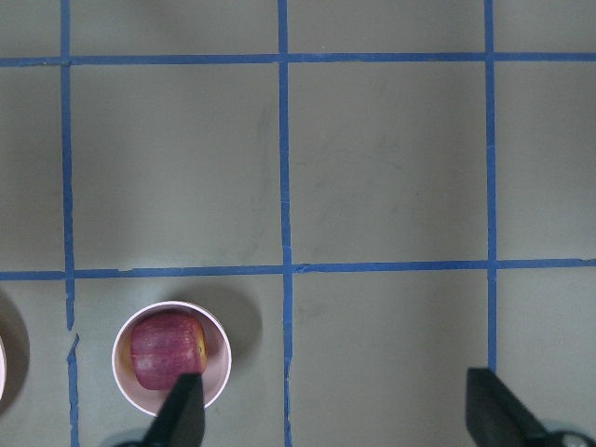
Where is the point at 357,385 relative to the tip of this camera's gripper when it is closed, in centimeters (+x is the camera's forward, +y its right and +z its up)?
(33.4, 5.4, -12.5)

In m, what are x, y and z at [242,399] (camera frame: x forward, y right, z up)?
(0.493, -0.065, -0.199)

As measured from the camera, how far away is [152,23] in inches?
18.74

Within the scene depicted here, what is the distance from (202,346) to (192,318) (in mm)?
32

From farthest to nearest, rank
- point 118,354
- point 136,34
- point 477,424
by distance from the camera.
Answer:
1. point 136,34
2. point 118,354
3. point 477,424

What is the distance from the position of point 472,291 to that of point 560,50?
0.292 m

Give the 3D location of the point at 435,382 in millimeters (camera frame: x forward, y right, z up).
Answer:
(497, 157, -181)

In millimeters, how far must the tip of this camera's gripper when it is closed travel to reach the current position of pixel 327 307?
334

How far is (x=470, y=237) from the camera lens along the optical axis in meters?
0.494

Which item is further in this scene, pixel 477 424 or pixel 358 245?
pixel 358 245

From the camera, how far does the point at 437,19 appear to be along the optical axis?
1.592 feet

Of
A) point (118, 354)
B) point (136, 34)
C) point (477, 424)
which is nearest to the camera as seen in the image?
point (477, 424)

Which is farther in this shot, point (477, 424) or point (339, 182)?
point (339, 182)

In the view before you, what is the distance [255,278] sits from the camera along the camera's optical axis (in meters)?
0.489

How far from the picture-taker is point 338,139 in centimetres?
48.6

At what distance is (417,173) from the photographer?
0.490m

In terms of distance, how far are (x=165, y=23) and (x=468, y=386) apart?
0.478 m

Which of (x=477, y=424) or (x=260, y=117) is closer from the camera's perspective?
(x=477, y=424)

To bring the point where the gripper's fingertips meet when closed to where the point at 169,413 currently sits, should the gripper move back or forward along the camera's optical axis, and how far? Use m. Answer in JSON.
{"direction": "back", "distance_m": 0.041}

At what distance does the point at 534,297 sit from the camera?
19.59 inches

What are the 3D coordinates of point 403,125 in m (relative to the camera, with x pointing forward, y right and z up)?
(0.488, 0.118, 0.113)

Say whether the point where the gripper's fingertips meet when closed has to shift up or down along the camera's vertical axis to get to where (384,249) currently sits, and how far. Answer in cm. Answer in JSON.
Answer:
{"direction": "up", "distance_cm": 3.0}

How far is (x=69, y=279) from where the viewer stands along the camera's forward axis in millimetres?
482

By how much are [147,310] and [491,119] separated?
1.406 ft

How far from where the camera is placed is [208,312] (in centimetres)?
44.9

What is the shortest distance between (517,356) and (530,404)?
60 millimetres

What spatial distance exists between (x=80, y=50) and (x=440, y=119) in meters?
0.408
